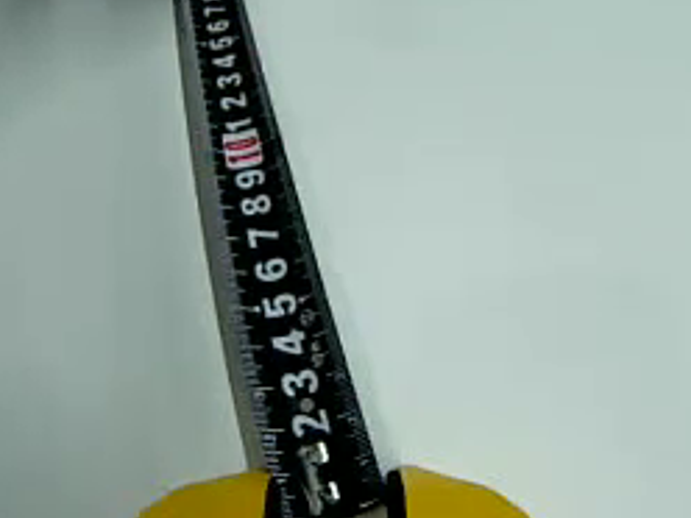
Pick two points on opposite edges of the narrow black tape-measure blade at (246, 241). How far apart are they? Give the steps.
Actual size ≈ 2.6 cm
Edge pixels: (209, 253), (302, 225)
Apparent size = sqrt((302 - 209)^2 + (253 - 225)^2) = 97 px
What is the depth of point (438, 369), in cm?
14.4
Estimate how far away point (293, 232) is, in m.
0.153
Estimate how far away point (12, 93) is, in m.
0.203
